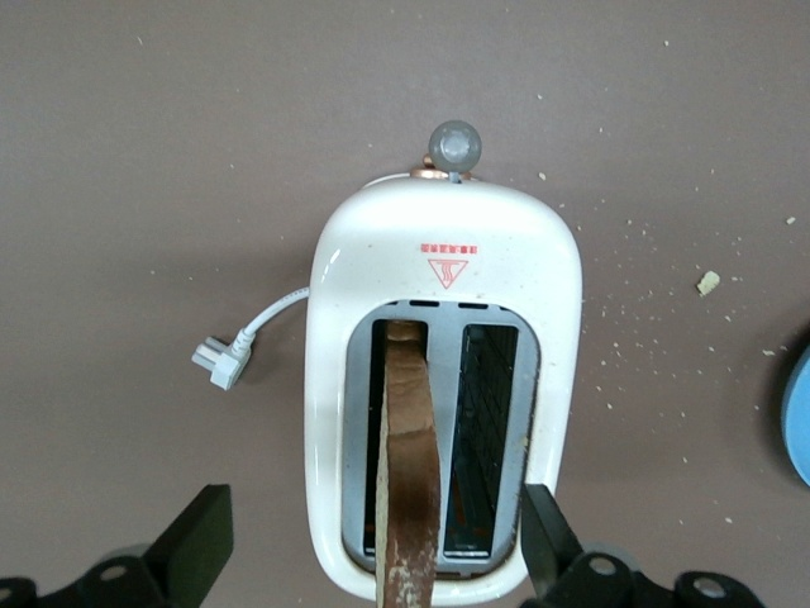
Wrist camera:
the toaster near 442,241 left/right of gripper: right
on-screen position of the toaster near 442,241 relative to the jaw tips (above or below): above
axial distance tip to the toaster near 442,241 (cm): 5
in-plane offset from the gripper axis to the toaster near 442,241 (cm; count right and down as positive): (2, -9)
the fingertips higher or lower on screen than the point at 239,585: higher
